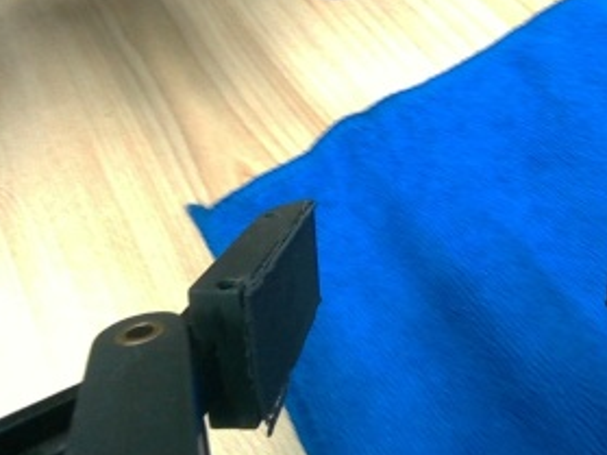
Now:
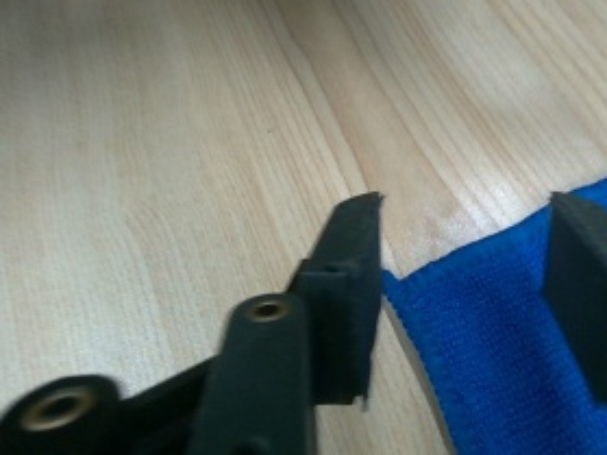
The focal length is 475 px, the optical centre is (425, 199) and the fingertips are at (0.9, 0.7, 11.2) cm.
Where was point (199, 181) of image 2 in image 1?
[48, 164]
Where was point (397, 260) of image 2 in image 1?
[210, 196]
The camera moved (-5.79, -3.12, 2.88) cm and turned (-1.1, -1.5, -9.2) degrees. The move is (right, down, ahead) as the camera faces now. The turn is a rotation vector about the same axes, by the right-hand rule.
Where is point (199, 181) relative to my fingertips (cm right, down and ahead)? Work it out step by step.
Match in image 1: (48, 164)
Lens distortion: small
Without the rotation = (48, 164) rotated by (1.1, 1.5, 9.2) degrees = (78, 98)
Disparity in x = 78 - 199 = -121 px
Pixels from centre = 78 - 425 = -347 px
Depth = (focal length * move right - pixels from centre * move ahead) / disparity = (475 * (-5.79) - (-347) * 2.88) / (-121) = (-2750.25 - (-999.36)) / (-121) = -1750.89 / (-121) = 14.5 cm
Right of the camera = (x - centre x) * depth / focal length = (199 - 425) * 14.5 / 475 = -6.9 cm
Down from the camera = (y - centre y) * depth / focal length = (181 - 199) * 14.5 / 475 = -0.5 cm
Offset = (right, down, depth) - fingertips = (-6.9, -0.5, 14.5) - (0.9, 0.7, 11.2) = (-7.8, -1.2, 3.3) cm
Between the fingers? no
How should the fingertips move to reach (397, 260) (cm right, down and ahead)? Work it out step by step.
Match in image 1: (210, 196)
Lens distortion: small
Without the rotation = (210, 196) rotated by (1.1, 1.5, 9.2) degrees = (228, 154)
Disparity in x = 228 - 397 = -169 px
Pixels from centre = 228 - 425 = -197 px
Depth = (focal length * move right - pixels from centre * move ahead) / disparity = (475 * (-5.79) - (-197) * 2.88) / (-169) = (-2750.25 - (-567.36)) / (-169) = -2182.89 / (-169) = 12.9 cm
Right of the camera = (x - centre x) * depth / focal length = (397 - 425) * 12.9 / 475 = -0.8 cm
Down from the camera = (y - centre y) * depth / focal length = (260 - 199) * 12.9 / 475 = 1.7 cm
Offset = (right, down, depth) - fingertips = (-0.8, 1.7, 12.9) - (0.9, 0.7, 11.2) = (-1.7, 1.0, 1.7) cm
Between the fingers? maybe
